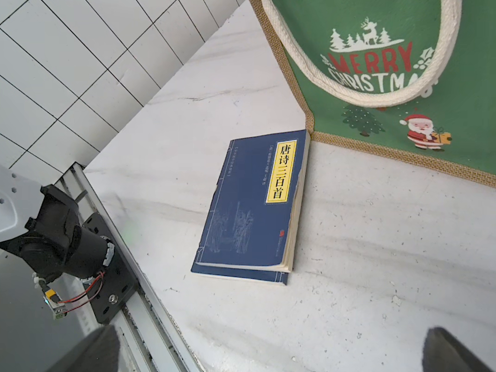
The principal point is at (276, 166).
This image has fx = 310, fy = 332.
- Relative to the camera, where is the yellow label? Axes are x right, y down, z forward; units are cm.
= [1.8, 0.7, 41.3]
